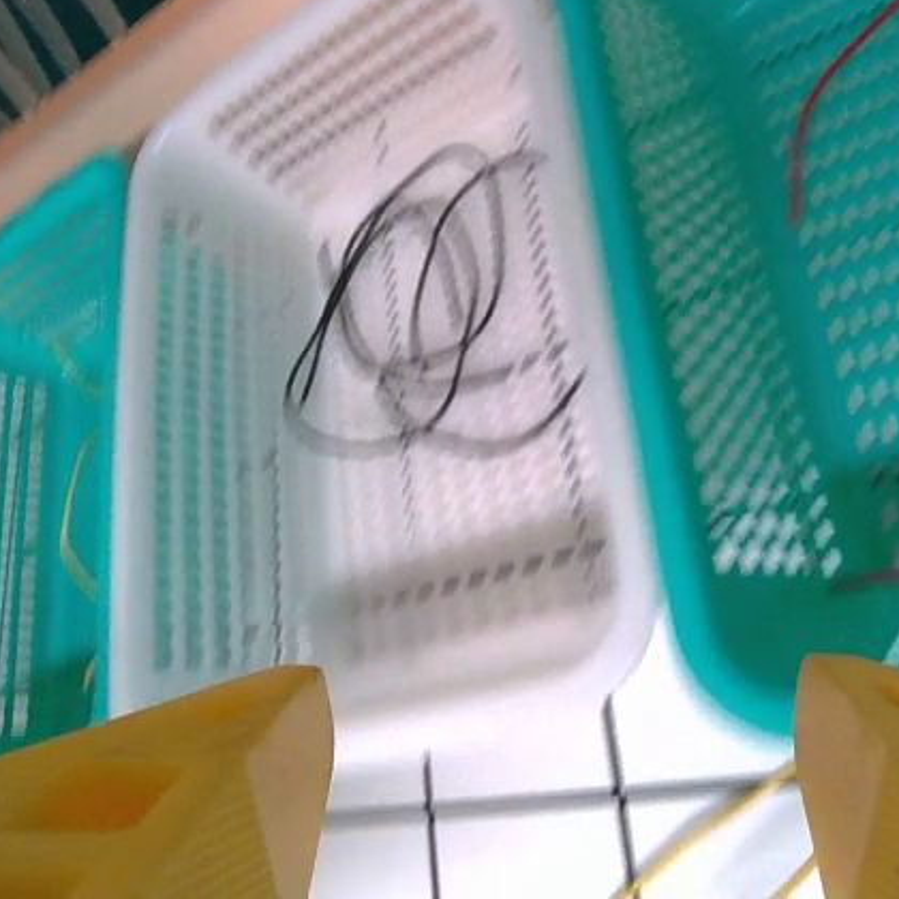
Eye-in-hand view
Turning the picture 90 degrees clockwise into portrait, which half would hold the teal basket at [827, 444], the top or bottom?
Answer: Bottom.
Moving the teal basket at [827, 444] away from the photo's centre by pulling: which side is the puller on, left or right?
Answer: Right.
